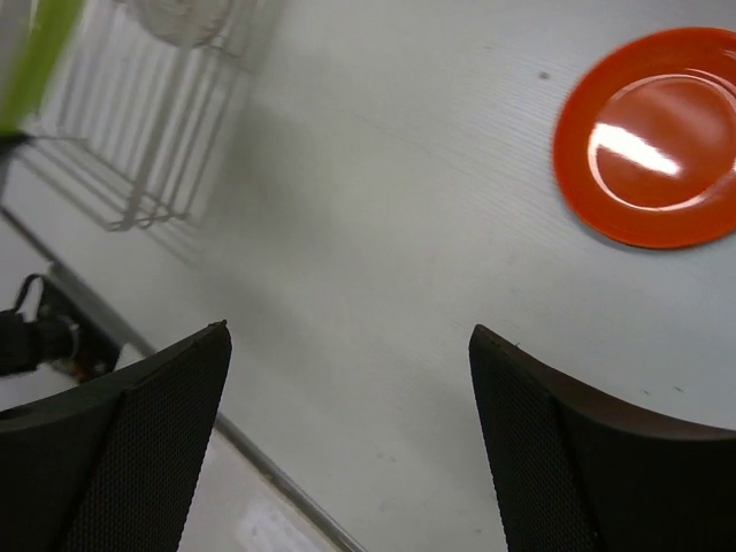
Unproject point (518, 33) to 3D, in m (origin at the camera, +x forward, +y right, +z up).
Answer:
(0.376, 0.126, 0.210)

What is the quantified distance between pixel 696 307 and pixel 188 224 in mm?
529

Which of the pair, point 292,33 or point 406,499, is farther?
point 292,33

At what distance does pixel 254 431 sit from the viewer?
53.0 centimetres

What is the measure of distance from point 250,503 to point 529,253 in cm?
42.7

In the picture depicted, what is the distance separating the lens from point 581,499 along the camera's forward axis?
71 mm

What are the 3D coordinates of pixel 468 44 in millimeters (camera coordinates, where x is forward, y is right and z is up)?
(394, 88, 210)

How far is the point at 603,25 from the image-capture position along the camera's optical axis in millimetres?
347

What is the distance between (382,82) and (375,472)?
1.275ft

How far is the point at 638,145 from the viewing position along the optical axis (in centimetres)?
33.4

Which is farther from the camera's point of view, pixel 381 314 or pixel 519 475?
pixel 381 314

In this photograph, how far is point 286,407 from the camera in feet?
1.662

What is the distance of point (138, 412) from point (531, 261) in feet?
1.144

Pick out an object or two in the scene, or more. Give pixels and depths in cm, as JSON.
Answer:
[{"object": "orange-red plate", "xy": [656, 136], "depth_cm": 32.9}]

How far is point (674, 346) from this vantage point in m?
0.339

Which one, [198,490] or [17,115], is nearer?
[17,115]

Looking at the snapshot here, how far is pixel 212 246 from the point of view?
0.543 m

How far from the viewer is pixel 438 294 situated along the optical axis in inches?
16.54
